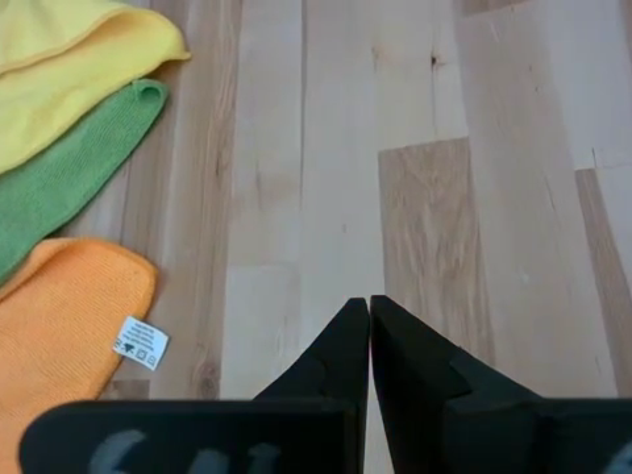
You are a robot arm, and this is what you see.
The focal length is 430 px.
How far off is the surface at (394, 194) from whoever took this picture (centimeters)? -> It's roughly 21.7 cm from the lens.
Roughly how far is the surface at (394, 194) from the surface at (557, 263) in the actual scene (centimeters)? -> Straight line: 8.1 cm.
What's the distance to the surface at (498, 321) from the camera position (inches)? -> Estimated at 7.3 in.
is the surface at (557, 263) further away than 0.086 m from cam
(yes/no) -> yes
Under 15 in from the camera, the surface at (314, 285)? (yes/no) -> yes
